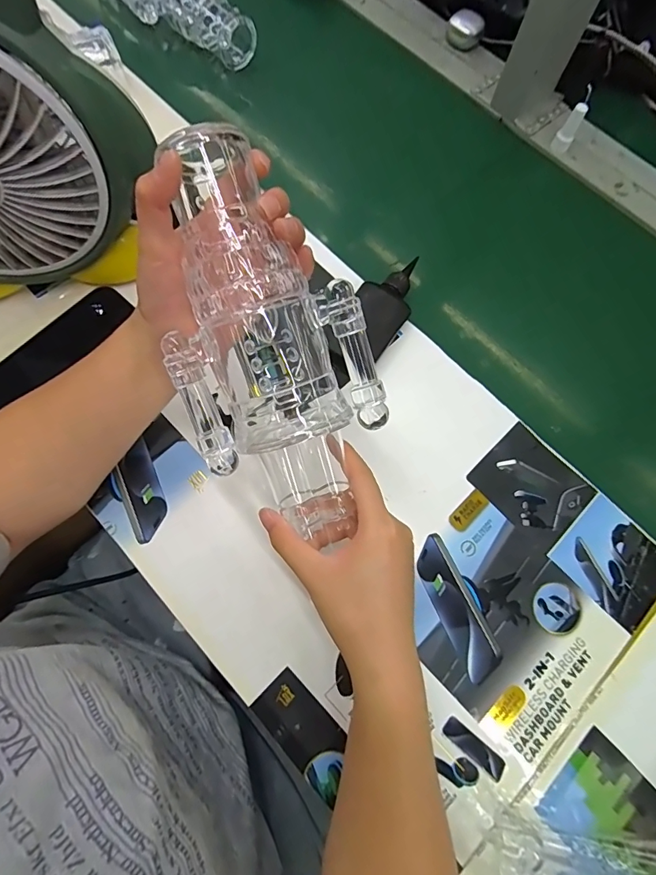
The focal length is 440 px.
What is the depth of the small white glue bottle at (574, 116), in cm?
49.9
